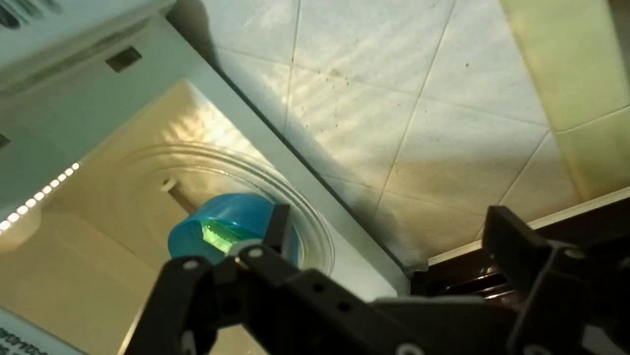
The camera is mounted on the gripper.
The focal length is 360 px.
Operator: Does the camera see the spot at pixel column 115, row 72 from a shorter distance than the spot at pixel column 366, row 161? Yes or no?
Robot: yes
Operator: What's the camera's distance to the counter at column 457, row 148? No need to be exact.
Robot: It's roughly 317 millimetres from the lens.
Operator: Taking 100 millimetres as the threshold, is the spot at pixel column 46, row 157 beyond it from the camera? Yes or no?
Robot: yes
